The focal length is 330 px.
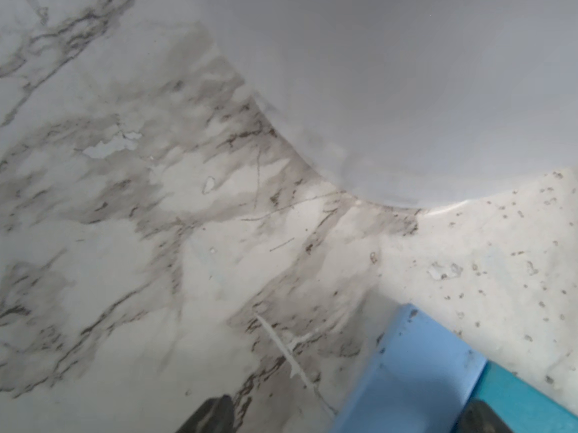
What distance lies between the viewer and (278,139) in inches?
5.39

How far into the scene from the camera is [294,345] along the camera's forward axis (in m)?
0.12

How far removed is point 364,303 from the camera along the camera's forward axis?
11.7 centimetres

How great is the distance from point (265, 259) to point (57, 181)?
0.282 feet

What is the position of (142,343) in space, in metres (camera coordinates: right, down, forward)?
(-0.049, 0.041, 0.125)

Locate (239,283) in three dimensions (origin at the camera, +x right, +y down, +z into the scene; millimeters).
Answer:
(-17, 23, 125)

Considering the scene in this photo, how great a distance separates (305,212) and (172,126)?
0.06m

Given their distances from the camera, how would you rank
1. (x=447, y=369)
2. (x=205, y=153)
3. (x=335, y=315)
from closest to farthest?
(x=447, y=369) → (x=335, y=315) → (x=205, y=153)

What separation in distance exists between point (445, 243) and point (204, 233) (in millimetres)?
90

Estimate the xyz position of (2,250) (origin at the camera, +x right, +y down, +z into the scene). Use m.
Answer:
(-0.102, 0.012, 0.140)

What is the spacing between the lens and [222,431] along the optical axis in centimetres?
9.1

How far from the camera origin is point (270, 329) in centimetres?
12.0

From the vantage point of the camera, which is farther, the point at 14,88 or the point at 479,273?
the point at 14,88

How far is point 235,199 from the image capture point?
133mm

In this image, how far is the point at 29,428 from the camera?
123 millimetres

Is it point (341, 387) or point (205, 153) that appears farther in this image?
point (205, 153)

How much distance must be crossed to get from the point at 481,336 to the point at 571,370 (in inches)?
1.28

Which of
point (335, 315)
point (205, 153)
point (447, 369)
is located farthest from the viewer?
point (205, 153)

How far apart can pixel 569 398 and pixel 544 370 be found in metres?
0.01

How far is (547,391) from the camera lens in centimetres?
10.2

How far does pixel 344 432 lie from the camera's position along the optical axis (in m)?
0.10

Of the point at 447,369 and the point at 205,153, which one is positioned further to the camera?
the point at 205,153

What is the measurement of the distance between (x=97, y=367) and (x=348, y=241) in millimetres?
95
